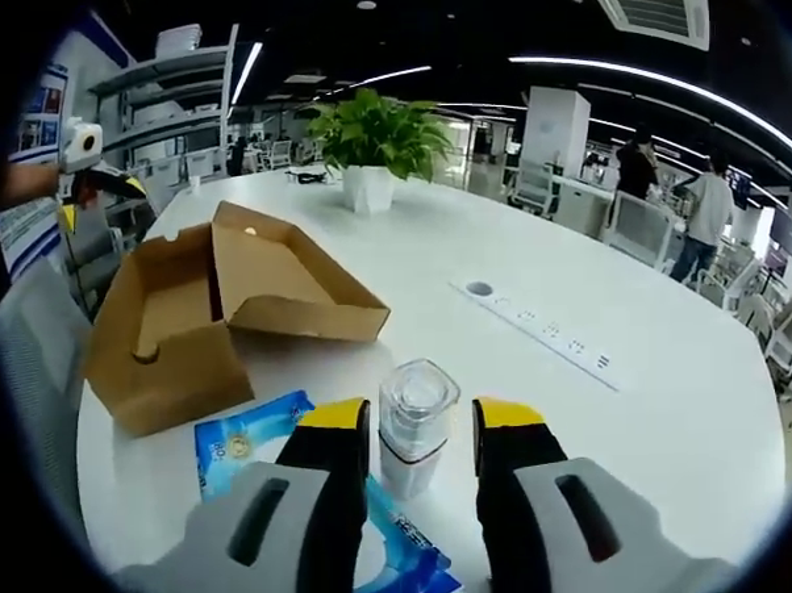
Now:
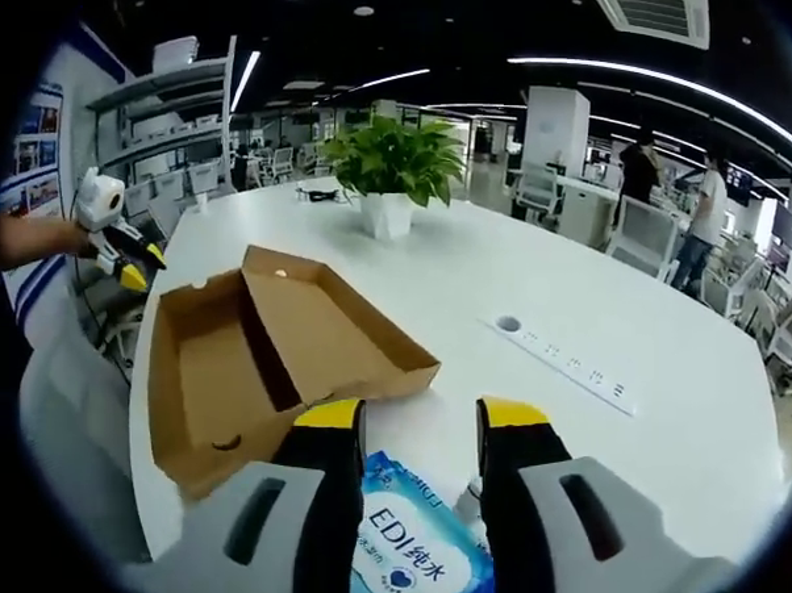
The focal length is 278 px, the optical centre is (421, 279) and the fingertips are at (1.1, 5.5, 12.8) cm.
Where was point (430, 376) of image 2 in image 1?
[379, 325]
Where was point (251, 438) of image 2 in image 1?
[171, 351]
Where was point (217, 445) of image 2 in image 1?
[138, 356]
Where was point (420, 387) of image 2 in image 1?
[367, 336]
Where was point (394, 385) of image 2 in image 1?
[331, 325]
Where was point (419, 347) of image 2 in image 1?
[372, 297]
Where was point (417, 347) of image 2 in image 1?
[371, 297]
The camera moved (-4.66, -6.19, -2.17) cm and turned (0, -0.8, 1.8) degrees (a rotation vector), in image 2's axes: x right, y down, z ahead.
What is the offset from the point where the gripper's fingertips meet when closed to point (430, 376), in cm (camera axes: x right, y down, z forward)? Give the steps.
Match in image 1: (379, 325)
Lens distortion: too large to triangulate
Depth by eye ≈ 29.7 cm
Right of the camera ≈ 1.1 cm
Down from the camera ≈ 10.9 cm
From the fingertips = (right, down, depth) - fingertips = (1.1, 10.9, 29.7) - (1.1, 5.5, 12.8) = (0.0, 5.4, 16.9) cm
Is that point where the fingertips would close? no
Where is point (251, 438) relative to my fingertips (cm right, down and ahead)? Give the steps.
Match in image 1: (171, 351)
Lens distortion: too large to triangulate
Depth by eye ≈ 15.7 cm
Right of the camera ≈ -13.0 cm
Down from the camera ≈ 12.2 cm
From the fingertips = (right, down, depth) - fingertips = (-13.0, 12.2, 15.7) - (1.1, 5.5, 12.8) = (-14.1, 6.7, 2.9) cm
Is that point where the fingertips would close? no
